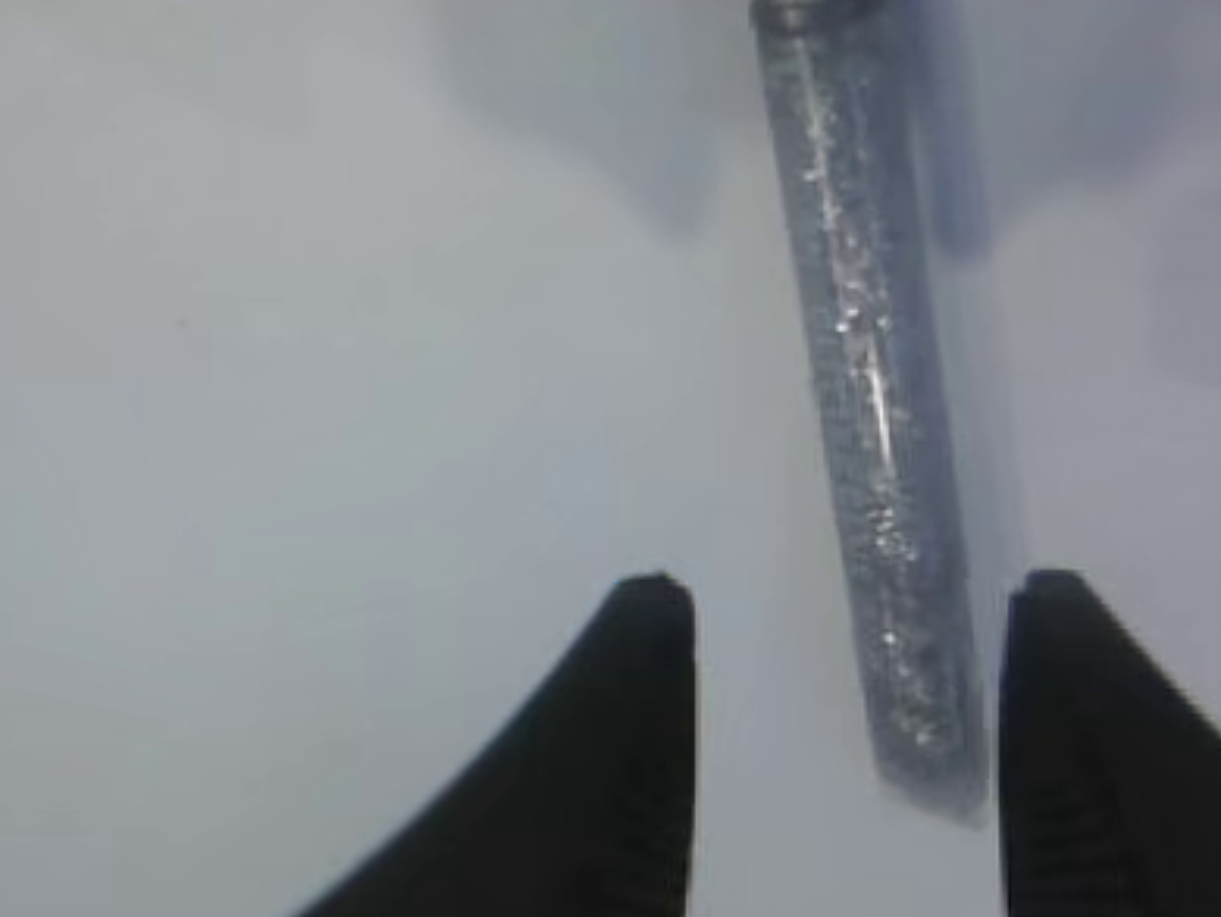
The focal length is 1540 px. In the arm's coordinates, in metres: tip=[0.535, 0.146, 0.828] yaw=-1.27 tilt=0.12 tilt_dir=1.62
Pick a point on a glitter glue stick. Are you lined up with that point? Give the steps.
Glitter glue stick: pixel (846, 264)
Where the gripper would land: (892, 412)
Offset right in the picture ~ -0.005 m
Offset up in the picture ~ 0.016 m
Picture right, in the arm's axes = (cos(yaw), sin(yaw)) = (cos(-1.27), sin(-1.27)) = (0.296, -0.955)
Picture up, in the arm's axes = (-sin(yaw), cos(yaw)) = (0.955, 0.296)
Move = offset right * picture right + offset up * picture up = -0.005 * (0.296, -0.955) + 0.016 * (0.955, 0.296) = (0.014, 0.010) m
New position = tip + move = (0.535, 0.146) + (0.014, 0.010) = (0.549, 0.156) m
Length of the move = sqrt(0.014**2 + 0.010**2) = 0.017 m
Lined up (within 0.02 m)? 0.017 < 0.02, so yes
